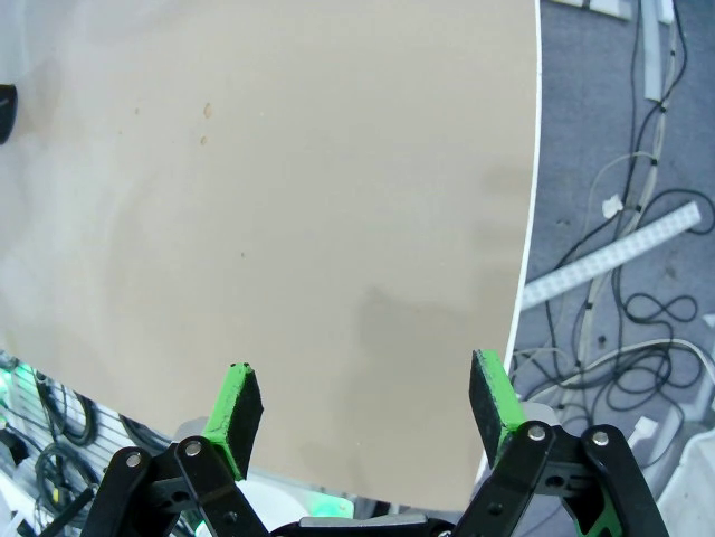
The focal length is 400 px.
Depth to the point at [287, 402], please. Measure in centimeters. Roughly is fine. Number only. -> 30
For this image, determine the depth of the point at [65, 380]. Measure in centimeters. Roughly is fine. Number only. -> 38
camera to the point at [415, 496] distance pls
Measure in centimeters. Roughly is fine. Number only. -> 29
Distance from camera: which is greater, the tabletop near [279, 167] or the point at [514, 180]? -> tabletop near [279, 167]
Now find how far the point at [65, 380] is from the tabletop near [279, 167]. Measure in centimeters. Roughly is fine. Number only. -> 37
